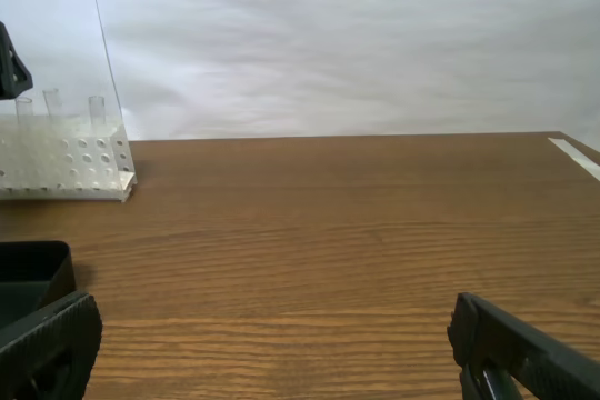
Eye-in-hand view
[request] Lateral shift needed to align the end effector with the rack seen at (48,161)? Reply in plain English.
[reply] The lateral shift required before the jaws line up with the rack seen at (48,161) is 29.1 cm to the left.
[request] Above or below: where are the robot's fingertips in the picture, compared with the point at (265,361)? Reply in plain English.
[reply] In the picture, the robot's fingertips are above the point at (265,361).
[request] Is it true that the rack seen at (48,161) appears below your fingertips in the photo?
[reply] No.
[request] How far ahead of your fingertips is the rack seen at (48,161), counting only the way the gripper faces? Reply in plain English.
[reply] In the pointing direction, the distance still to close between the jaws and the rack seen at (48,161) is 30.0 cm.
